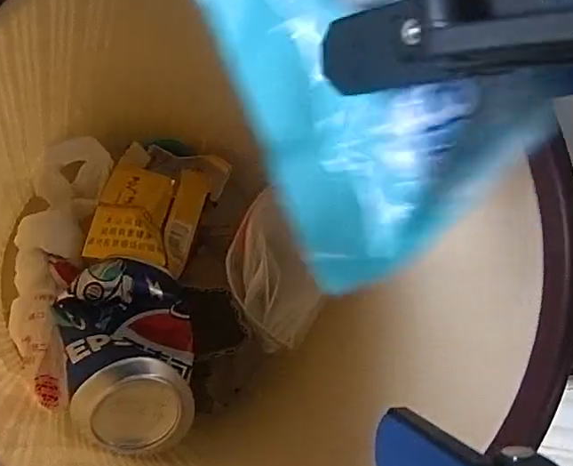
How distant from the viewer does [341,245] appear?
172 millimetres

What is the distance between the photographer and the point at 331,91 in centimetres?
16.5

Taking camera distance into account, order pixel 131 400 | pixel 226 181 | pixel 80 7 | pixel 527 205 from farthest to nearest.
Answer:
pixel 226 181 > pixel 131 400 > pixel 527 205 > pixel 80 7

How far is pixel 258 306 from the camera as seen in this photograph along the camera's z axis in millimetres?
388

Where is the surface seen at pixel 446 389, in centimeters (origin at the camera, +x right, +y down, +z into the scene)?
(6.9, 6.4, 27.0)

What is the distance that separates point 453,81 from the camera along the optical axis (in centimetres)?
14.3

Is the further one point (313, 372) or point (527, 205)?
point (313, 372)

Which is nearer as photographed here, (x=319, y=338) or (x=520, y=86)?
(x=520, y=86)

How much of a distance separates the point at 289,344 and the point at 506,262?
17.2 centimetres

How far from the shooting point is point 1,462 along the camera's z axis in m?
0.167

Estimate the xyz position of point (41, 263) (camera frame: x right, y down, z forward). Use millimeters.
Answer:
(-146, 18, 378)

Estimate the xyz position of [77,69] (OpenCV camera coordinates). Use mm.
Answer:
(-93, -75, 285)

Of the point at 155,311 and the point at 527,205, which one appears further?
the point at 155,311

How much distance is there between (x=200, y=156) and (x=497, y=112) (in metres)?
0.299

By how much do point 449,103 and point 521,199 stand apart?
125 mm

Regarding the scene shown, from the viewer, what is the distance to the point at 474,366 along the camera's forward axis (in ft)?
0.857

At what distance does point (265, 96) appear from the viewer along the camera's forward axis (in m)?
0.180

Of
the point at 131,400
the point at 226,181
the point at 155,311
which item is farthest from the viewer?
the point at 226,181

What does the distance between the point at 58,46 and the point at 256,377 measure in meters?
0.244

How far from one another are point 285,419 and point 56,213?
0.185 metres

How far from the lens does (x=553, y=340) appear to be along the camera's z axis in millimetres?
234

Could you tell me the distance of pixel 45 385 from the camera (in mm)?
323

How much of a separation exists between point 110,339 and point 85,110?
12.7 centimetres
